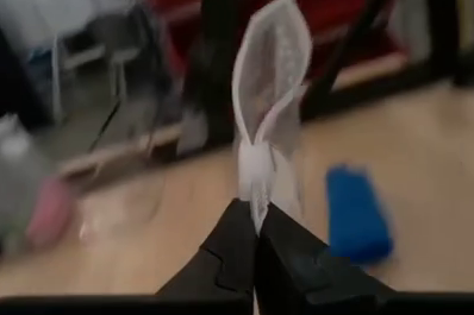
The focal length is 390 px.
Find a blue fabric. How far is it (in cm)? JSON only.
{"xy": [361, 241], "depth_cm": 30.5}
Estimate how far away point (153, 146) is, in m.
0.674
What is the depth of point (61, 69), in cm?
448.6
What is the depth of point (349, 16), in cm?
178.2
